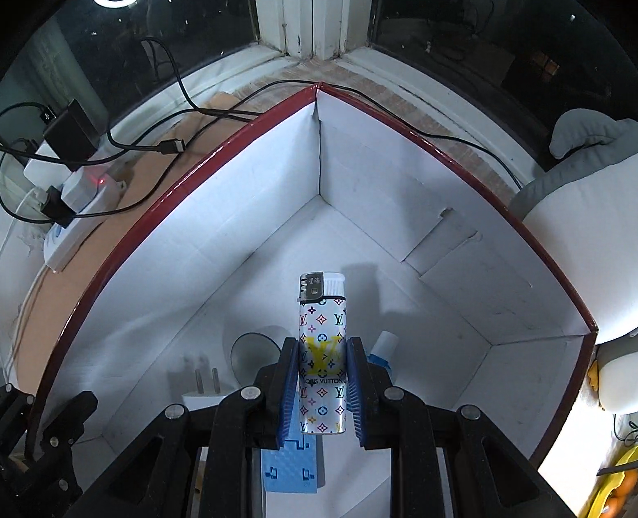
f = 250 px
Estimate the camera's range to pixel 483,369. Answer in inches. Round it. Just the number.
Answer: 6
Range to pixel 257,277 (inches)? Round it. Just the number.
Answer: 7
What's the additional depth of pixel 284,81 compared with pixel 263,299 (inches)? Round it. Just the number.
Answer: 4
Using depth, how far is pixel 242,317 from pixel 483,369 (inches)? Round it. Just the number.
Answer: 7
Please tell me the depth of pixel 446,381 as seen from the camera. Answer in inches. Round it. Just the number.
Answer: 6
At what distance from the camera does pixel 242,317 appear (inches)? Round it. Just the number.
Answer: 7
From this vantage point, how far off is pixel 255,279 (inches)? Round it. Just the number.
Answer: 7
